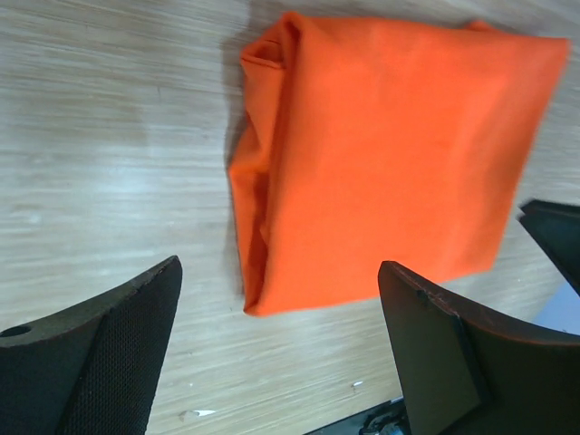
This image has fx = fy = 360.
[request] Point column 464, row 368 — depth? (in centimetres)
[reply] 7.9 centimetres
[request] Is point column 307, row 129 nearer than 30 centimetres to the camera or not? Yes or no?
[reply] yes
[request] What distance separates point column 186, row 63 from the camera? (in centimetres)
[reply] 16.2 centimetres
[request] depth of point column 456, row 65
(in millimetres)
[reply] 202 millimetres
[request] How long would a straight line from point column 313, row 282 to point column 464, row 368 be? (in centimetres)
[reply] 16.6 centimetres
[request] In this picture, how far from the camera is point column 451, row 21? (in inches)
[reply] 8.3 inches
